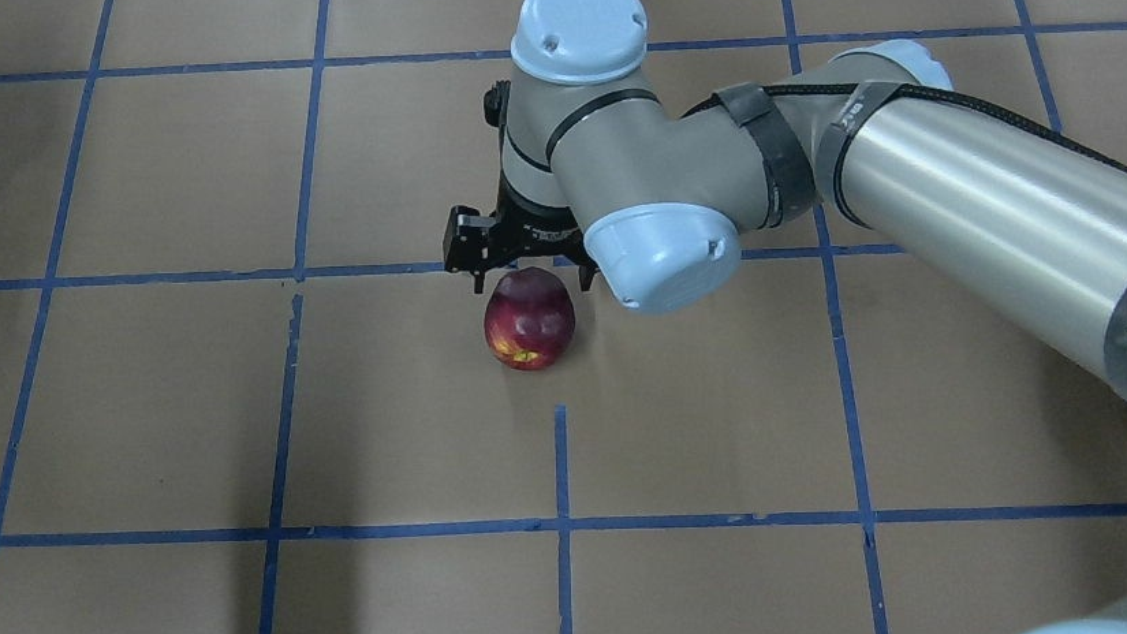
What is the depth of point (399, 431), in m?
0.827
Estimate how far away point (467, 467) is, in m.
0.806
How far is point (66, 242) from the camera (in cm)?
92.0
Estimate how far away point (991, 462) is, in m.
0.792
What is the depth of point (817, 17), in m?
0.985
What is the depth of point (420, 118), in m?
0.954
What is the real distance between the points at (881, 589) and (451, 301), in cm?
43.2
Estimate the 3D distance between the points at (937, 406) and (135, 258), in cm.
73.9
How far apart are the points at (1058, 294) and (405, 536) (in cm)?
56.2
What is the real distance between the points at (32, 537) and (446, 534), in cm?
35.1
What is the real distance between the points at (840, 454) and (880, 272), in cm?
17.5
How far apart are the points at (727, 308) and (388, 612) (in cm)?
38.9
